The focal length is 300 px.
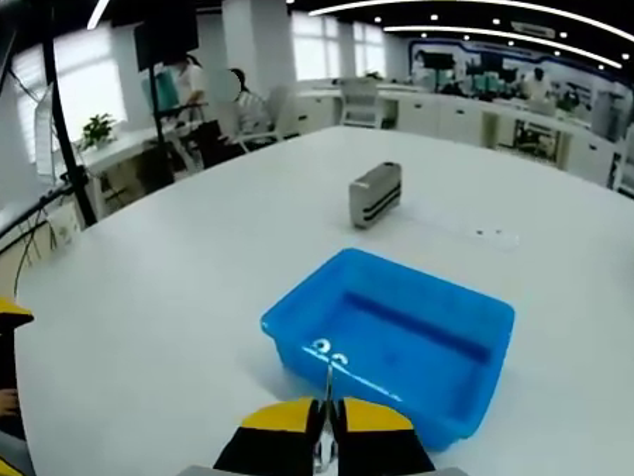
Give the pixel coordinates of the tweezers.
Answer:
(327, 424)

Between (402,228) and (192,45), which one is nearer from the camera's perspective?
(402,228)

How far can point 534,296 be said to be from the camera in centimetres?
26.7

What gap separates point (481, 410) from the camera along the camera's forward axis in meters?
0.131

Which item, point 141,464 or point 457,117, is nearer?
point 141,464

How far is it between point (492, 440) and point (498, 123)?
334.1cm

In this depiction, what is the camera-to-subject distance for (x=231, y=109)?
2041 mm

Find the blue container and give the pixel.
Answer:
(448, 409)

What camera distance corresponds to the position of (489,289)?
28.9 centimetres

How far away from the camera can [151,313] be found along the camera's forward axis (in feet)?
0.977

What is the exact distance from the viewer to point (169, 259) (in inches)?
15.41

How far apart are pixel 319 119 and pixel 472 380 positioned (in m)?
3.386

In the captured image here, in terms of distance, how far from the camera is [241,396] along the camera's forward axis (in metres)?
0.210

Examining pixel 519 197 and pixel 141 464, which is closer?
pixel 141 464

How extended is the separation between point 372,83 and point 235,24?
2344 mm

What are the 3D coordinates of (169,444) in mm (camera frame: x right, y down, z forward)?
(-116, 157, 168)

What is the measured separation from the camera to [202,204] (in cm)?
55.2

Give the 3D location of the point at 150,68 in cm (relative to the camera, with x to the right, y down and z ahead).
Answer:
(-101.4, -104.6, 138.9)

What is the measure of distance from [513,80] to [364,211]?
563.2 centimetres
